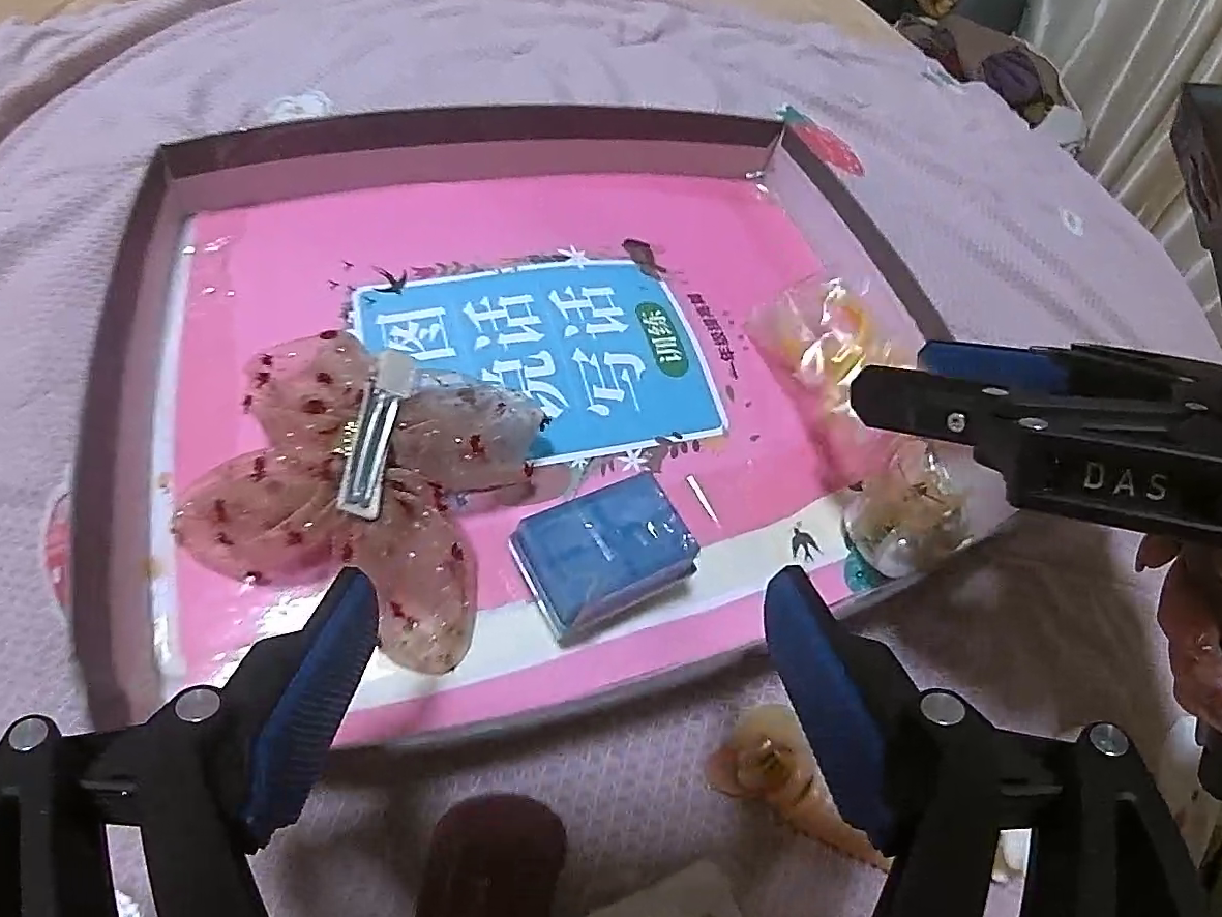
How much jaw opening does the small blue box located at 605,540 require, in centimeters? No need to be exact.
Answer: Looks like 5 cm.
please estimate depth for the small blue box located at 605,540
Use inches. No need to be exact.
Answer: Estimated at 7 in.
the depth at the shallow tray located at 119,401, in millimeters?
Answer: Depth: 162 mm.
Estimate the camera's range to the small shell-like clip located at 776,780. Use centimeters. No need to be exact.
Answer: It's 14 cm away.
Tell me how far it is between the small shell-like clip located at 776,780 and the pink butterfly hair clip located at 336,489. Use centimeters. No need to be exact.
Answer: They're about 14 cm apart.
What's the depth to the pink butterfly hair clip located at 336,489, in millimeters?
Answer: 156 mm from the camera.
